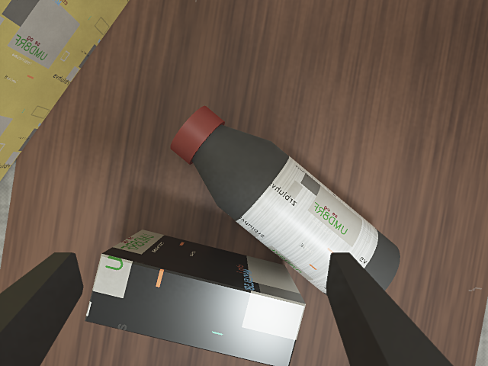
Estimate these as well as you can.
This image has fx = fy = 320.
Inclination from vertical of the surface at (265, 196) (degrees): 85
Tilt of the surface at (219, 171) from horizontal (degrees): 31
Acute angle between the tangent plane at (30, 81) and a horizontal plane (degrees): 90
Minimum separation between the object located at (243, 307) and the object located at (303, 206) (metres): 0.004
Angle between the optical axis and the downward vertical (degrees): 2
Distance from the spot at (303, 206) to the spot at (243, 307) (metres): 0.053
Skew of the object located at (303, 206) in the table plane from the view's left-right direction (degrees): 40
